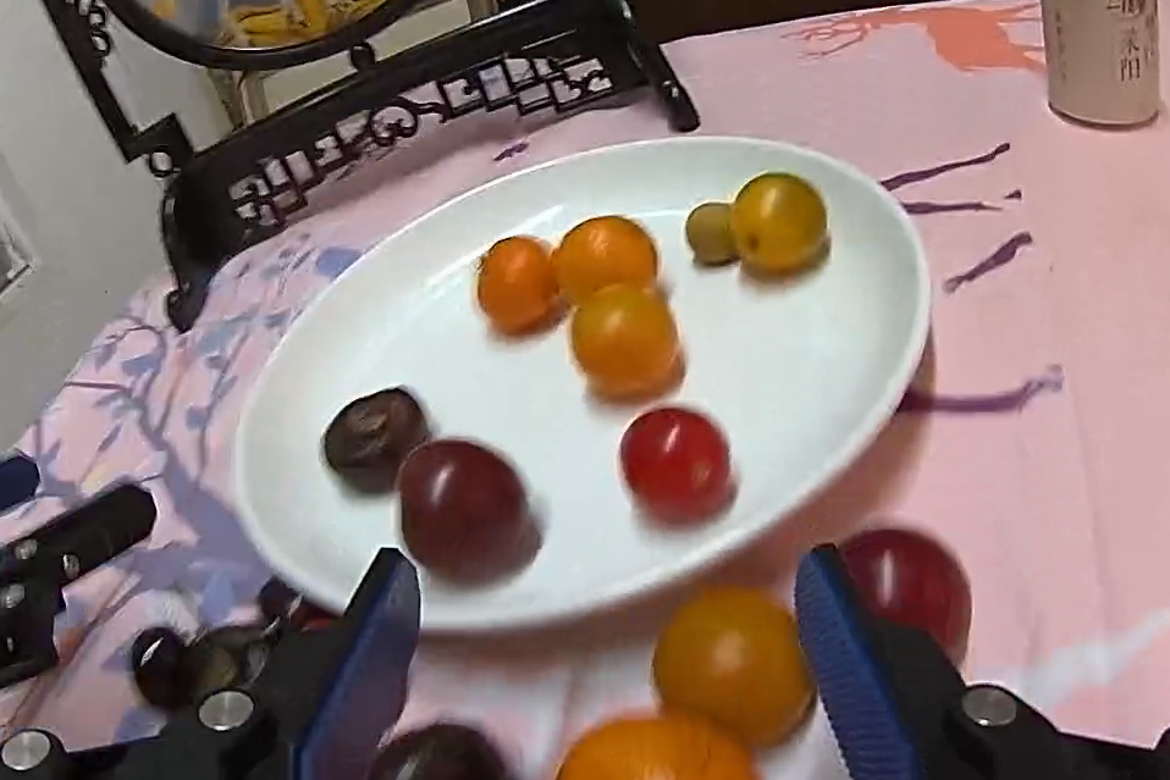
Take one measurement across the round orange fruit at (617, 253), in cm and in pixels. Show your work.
Physical span ~ 3.8 cm
Endpoints: (555, 268), (655, 244)
Apparent span = sqrt((655 - 555)**2 + (268 - 244)**2) = 103 px
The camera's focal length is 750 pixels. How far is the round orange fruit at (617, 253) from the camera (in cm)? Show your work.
Depth = focal length * physical span / apparent span = 750 * 3.8 / 103 = 27.7 cm
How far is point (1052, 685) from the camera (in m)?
0.137
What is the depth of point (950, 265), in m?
0.258
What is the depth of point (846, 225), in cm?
26.5
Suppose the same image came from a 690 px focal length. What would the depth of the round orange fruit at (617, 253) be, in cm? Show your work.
Depth = focal length * physical span / apparent span = 690 * 3.8 / 103 = 25.5 cm
